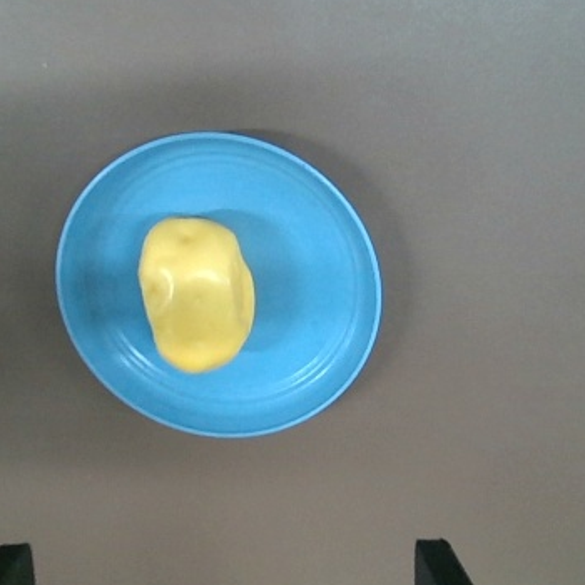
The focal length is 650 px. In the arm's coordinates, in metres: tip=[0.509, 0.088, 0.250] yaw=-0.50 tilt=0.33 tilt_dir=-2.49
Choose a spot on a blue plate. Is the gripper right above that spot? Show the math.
Blue plate: at (306, 244)
Spot straight below the gripper: (302, 248)
Error right in the picture ≈ 0.002 m
Error up in the picture ≈ 0.002 m
Picture right, in the arm's axes = (cos(yaw), sin(yaw)) = (cos(-0.50), sin(-0.50)) = (0.878, -0.479)
Picture up, in the arm's axes = (-sin(yaw), cos(yaw)) = (0.479, 0.878)
Move = error right × picture right + error up × picture up = 0.002 × (0.878, -0.479) + 0.002 × (0.479, 0.878) = (0.003, 0.001) m
Goal = tip + move = (0.509, 0.088) + (0.003, 0.001) = (0.512, 0.089) m
Length of the move = √(0.003² + 0.001²) = 0.003 m
Lined up (within 0.02 m)? 0.003 < 0.02, so yes
